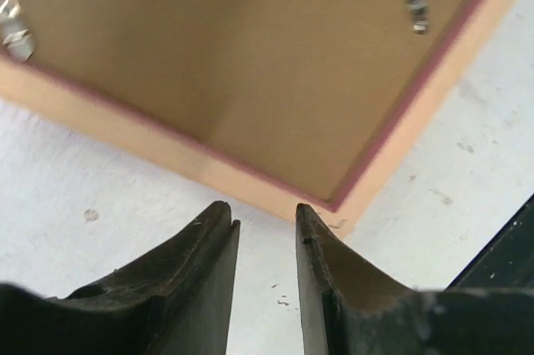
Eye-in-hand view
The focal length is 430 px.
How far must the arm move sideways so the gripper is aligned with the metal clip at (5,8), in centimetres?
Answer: Just about 10.0 cm to the left.
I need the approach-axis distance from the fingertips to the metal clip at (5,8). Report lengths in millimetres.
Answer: The metal clip at (5,8) is 66 mm ahead.
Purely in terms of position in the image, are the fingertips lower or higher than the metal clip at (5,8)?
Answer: In the image, the fingertips appear lower than the metal clip at (5,8).
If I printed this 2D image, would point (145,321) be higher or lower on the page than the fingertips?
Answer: Point (145,321) is lower in the 2D image.
